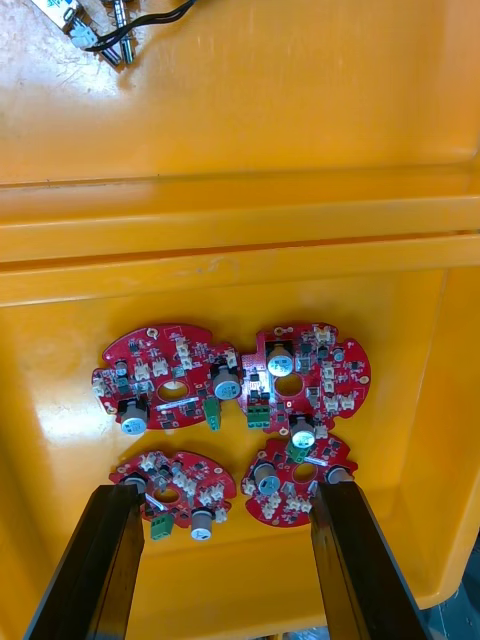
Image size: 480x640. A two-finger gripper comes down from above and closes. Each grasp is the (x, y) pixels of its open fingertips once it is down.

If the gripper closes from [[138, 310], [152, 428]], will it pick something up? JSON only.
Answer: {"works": true}

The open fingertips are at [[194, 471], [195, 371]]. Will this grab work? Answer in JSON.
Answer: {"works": false, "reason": "finger_hits_object"}

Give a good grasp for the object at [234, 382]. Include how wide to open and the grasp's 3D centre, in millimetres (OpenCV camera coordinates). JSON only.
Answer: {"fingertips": [[160, 309], [191, 424]], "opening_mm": 90, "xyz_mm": [-34, 39, 249]}

